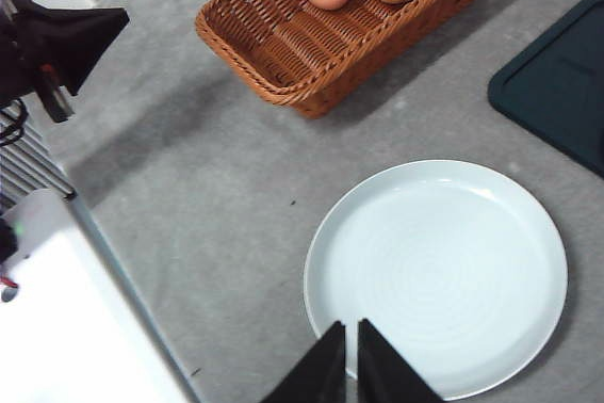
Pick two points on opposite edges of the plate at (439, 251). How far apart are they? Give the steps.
Actual span ≈ 18.4 cm
Edge pixels: (311, 245), (561, 306)
Span in pixels = √((561 − 311)² + (306 − 245)²) = 257 px
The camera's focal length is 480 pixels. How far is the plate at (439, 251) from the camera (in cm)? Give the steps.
Distance = focal length × actual span / span in pixels = 480 × 18.4 / 257 = 34.4 cm
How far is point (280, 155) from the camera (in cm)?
45.6
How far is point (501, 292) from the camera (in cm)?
33.8
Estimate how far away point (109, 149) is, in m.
0.521
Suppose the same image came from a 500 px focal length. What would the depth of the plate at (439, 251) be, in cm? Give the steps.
Distance = focal length × actual span / span in pixels = 500 × 18.4 / 257 = 35.8 cm
